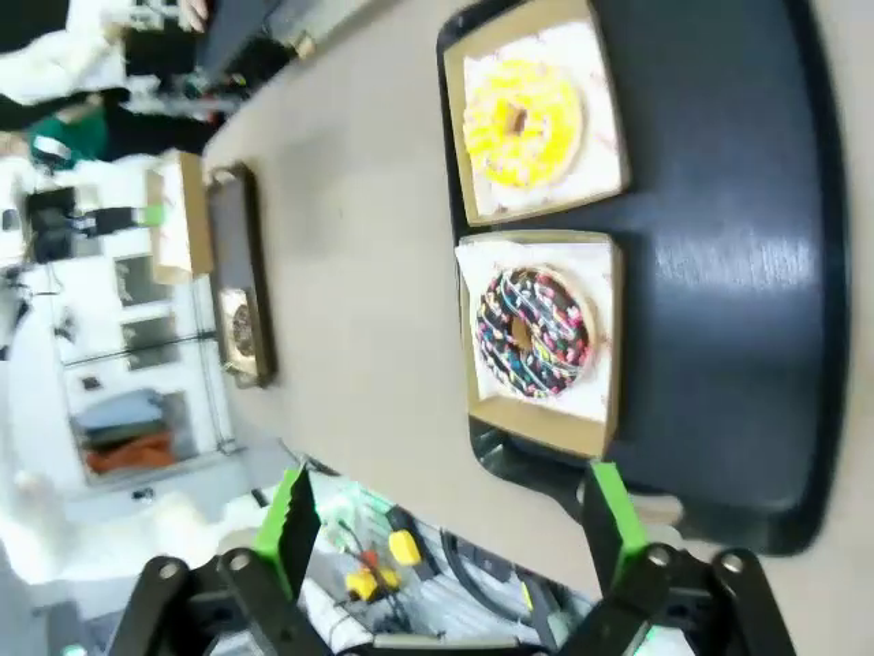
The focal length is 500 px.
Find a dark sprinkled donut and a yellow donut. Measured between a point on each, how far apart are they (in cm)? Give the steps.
Dark sprinkled donut: at (529, 294), depth ≈ 32.2 cm
Yellow donut: at (523, 116), depth ≈ 30.0 cm
Offset across the image ≈ 11.6 cm
Depth offset = 32.2 − 30.0 = 2.2 cm
Straight-line distance = √(offset across the image² + depth offset²) = √(11.6² + 2.2²) = 11.8 cm
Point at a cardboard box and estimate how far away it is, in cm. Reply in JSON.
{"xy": [174, 181], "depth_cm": 46.0}
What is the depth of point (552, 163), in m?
0.296
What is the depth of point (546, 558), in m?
0.400
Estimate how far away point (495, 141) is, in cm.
31.9
